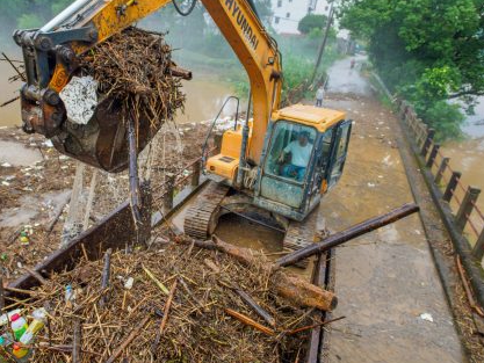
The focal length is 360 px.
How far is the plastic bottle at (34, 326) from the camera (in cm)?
231.0
